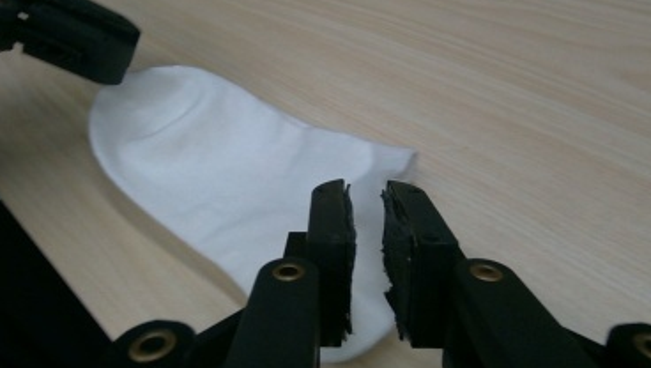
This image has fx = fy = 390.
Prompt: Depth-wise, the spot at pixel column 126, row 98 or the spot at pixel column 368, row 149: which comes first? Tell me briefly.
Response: Pretty sure it's the spot at pixel column 368, row 149.

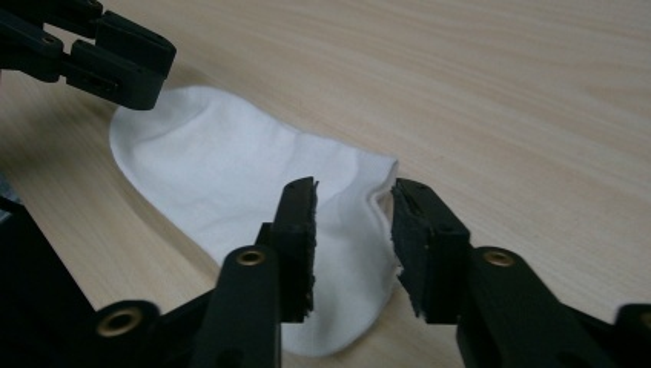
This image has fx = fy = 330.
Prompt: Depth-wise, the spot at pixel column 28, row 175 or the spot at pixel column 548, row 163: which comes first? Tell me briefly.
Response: Pretty sure it's the spot at pixel column 548, row 163.

